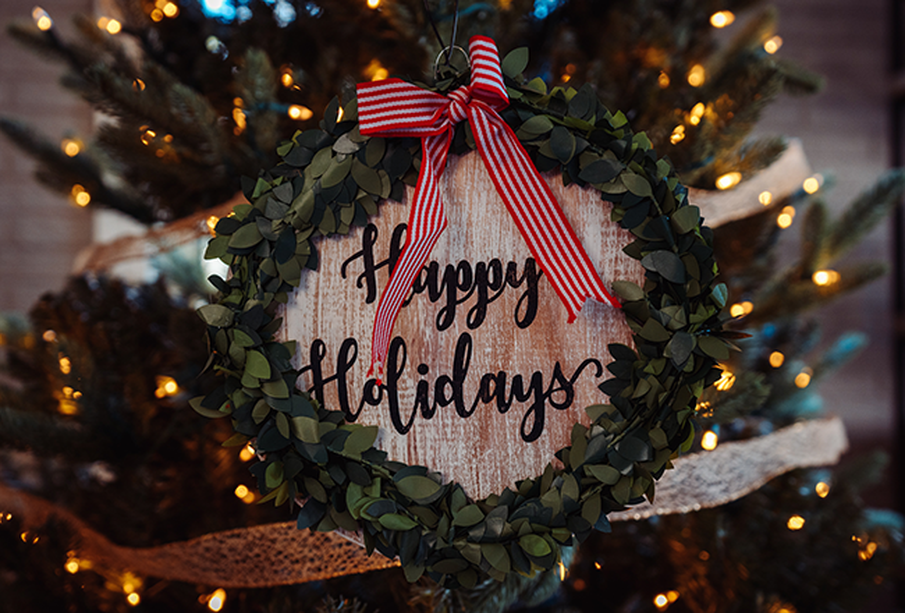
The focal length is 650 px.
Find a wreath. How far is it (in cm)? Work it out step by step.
Pixel: (414, 492)
Opposite edges: (192, 400), (723, 304)
Size in pixels = √((723 - 192)² + (400 - 304)²) = 540 px
Physical size ≈ 35.0 cm
Distance = focal length · physical size / size in pixels = 650 · 35.0 / 540 = 42.1 cm
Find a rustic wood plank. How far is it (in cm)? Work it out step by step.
Pixel: (494, 342)
Opposite edges: (300, 364), (642, 277)
Size in pixels = √((642 - 300)² + (364 - 277)²) = 353 px
Physical size ≈ 23.8 cm
Distance = focal length · physical size / size in pixels = 650 · 23.8 / 353 = 43.8 cm
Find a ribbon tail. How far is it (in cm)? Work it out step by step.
Pixel: (412, 251)
Opposite edges: (373, 374), (446, 134)
Size in pixels = √((446 - 373)² + (374 - 134)²) = 251 px
Physical size ≈ 15.9 cm
Distance = focal length · physical size / size in pixels = 650 · 15.9 / 251 = 41.2 cm
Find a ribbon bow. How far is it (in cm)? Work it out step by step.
Pixel: (503, 170)
Opposite edges: (394, 78), (570, 321)
Size in pixels = √((570 - 394)² + (321 - 78)²) = 300 px
Physical size ≈ 19.1 cm
Distance = focal length · physical size / size in pixels = 650 · 19.1 / 300 = 41.4 cm
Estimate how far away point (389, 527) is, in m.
0.409
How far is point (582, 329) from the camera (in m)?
0.435
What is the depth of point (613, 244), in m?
0.430
